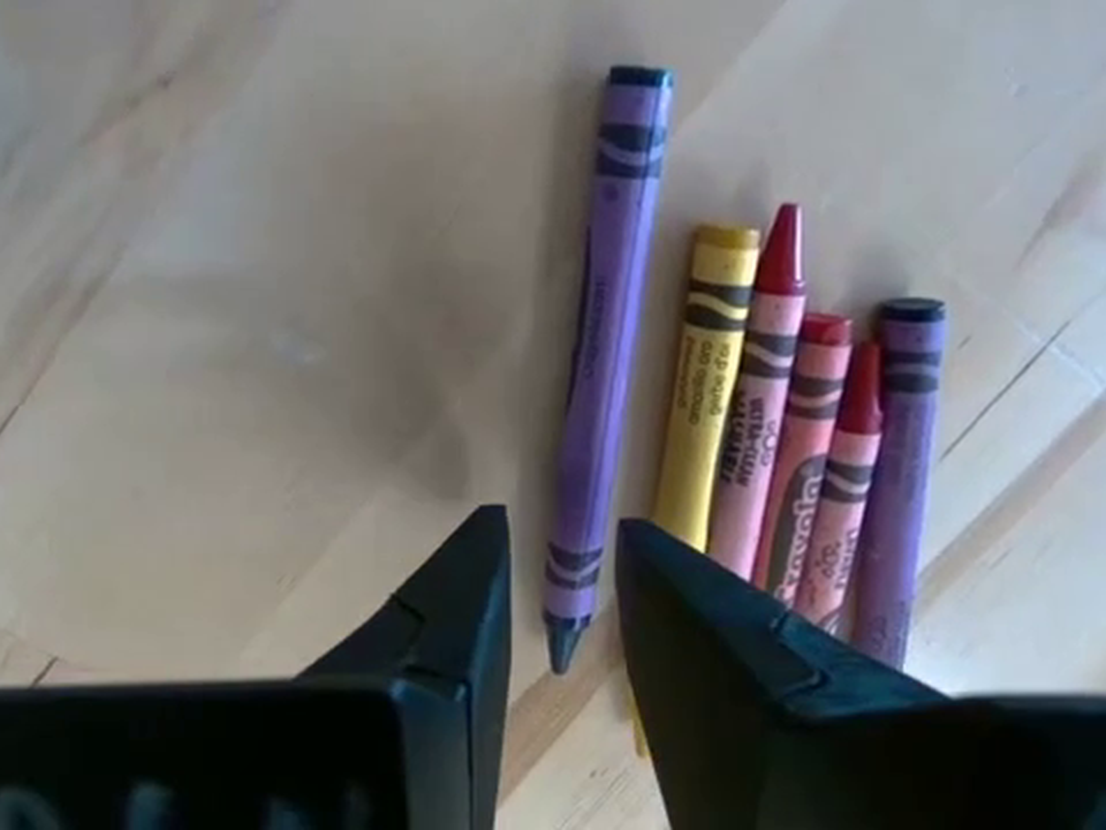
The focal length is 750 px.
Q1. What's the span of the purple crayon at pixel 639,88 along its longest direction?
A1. Approximately 3.7 in

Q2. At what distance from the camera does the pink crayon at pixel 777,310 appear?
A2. Approximately 4.2 in

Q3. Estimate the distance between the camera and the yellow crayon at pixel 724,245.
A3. Approximately 4.1 in

